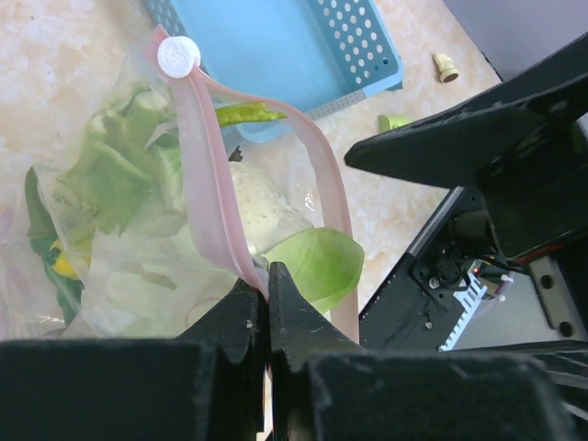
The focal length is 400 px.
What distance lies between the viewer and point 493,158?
176 millimetres

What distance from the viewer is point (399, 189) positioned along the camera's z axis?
52.3cm

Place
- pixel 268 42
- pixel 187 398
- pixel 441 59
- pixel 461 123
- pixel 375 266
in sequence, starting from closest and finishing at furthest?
1. pixel 187 398
2. pixel 461 123
3. pixel 268 42
4. pixel 375 266
5. pixel 441 59

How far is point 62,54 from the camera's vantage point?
365 millimetres

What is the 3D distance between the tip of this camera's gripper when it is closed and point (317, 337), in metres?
0.07

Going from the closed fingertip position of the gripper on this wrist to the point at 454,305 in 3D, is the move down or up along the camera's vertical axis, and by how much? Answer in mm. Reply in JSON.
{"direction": "down", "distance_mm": 92}

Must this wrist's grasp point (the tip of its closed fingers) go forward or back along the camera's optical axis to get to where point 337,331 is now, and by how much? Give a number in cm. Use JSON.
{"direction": "back", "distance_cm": 6.2}

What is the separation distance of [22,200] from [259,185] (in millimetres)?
275

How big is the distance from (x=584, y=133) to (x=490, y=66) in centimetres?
53.7

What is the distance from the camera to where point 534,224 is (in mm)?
174

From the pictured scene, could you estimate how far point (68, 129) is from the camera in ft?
1.18

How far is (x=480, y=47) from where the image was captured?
2.210 feet

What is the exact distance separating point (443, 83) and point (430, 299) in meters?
0.30

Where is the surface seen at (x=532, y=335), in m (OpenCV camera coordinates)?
(0.344, 0.167, 0.596)

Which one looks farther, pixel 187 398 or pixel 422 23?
pixel 422 23

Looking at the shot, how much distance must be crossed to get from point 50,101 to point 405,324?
0.46m

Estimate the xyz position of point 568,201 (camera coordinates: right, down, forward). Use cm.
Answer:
(10.8, -0.7, 16.3)

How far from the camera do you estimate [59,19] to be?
368 mm

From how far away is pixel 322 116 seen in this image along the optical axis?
1.253 ft

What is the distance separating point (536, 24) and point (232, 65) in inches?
18.51

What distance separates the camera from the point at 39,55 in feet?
1.17

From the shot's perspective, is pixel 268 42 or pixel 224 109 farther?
pixel 268 42

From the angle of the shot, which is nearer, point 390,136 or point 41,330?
point 390,136

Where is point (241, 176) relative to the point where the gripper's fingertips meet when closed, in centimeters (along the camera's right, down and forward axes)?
(-1.4, -3.9, 3.1)

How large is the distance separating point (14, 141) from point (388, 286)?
0.43 m

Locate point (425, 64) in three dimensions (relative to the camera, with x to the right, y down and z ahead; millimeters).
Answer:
(183, -218, 567)

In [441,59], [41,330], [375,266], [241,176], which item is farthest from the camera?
[441,59]
